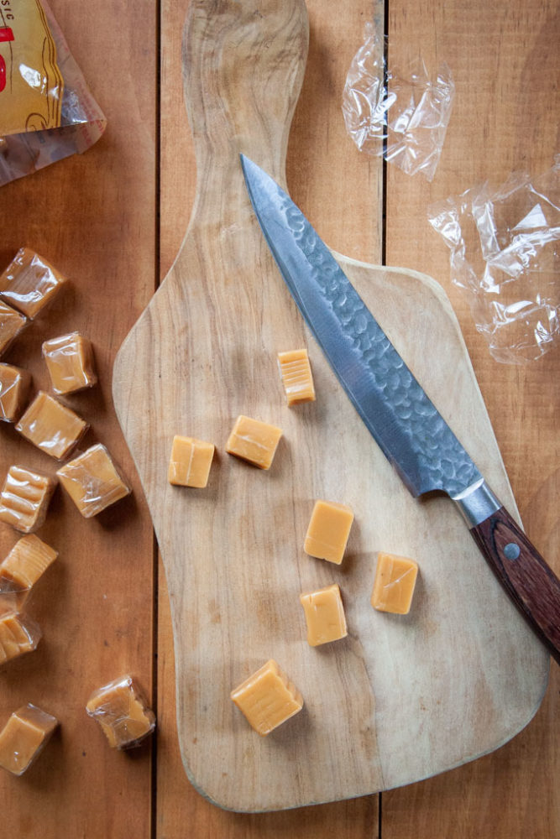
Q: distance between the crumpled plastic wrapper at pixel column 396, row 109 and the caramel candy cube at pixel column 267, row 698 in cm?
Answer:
22.3 centimetres
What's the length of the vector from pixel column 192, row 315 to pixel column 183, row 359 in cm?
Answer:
1.6 centimetres
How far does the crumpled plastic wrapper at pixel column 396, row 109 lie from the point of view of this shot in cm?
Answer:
37.1 centimetres
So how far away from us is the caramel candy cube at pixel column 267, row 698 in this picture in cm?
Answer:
34.1 centimetres
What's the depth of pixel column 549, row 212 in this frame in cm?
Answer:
37.1 centimetres
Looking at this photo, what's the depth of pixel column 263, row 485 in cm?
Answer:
35.3 centimetres
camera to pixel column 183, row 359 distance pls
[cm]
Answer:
35.3 centimetres
